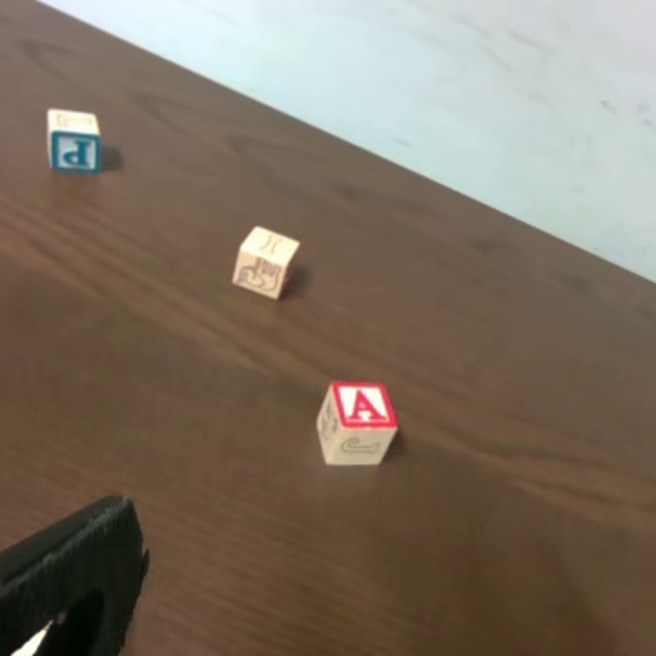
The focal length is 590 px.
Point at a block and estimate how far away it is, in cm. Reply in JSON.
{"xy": [358, 416], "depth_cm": 28.8}
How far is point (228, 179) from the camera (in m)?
0.468
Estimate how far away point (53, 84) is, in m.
0.480
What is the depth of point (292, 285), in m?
0.396
